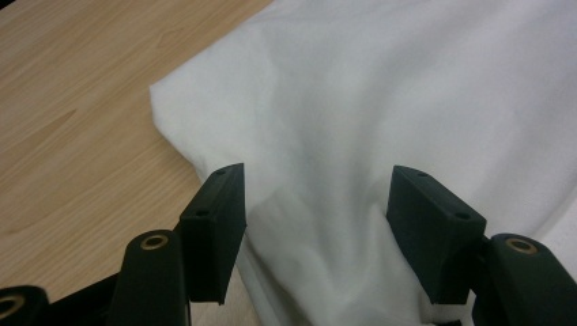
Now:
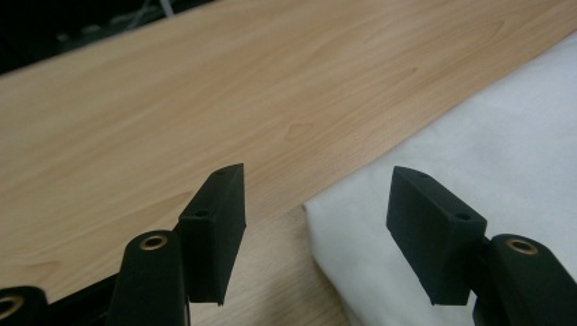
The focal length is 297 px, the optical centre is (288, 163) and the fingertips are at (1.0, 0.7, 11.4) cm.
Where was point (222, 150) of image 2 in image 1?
[103, 70]
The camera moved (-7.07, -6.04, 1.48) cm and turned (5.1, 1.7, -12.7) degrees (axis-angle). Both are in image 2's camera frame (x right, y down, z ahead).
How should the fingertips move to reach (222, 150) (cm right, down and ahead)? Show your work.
Same point in image 1: (103, 70)
Lens distortion: small
Corrected for the turn = (103, 70) rotated by (-5.1, -1.7, 12.7) degrees = (118, 58)
Parallax in x = 118 − 222 = -104 px
Pixels from centre = 118 − 288 = -170 px
Depth = (focal length × move right − pixels from centre × move ahead) / parallax = (297 × (-7.07) − (-170) × 1.48) / (-104) = (-2099.79 − (-251.6)) / (-104) = -1848.19 / (-104) = 17.8 cm
Right of the camera = (x − centre x) × depth / focal length = (222 − 288) × 17.8 / 297 = -4.0 cm
Down from the camera = (y − centre y) × depth / focal length = (150 − 163) × 17.8 / 297 = -0.8 cm
Offset = (right, down, depth) − fingertips = (-4.0, -0.8, 17.8) − (1.0, 0.7, 11.4) = (-5.0, -1.5, 6.4) cm
Between the fingers? no
